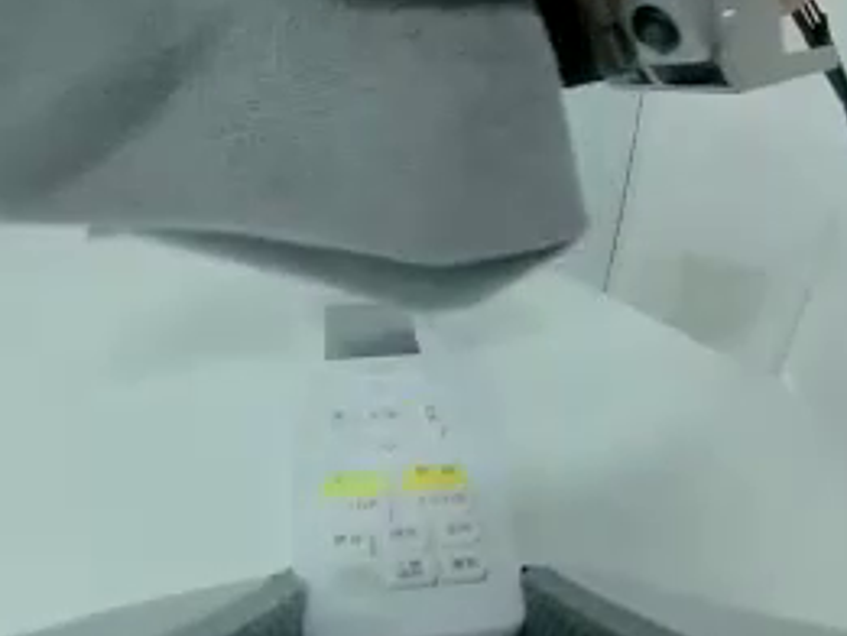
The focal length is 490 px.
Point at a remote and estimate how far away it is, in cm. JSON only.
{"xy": [397, 517], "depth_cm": 10.3}
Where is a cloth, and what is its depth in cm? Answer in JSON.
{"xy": [232, 108], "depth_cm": 10.7}
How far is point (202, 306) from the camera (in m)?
0.255
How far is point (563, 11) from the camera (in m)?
0.142
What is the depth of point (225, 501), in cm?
14.1
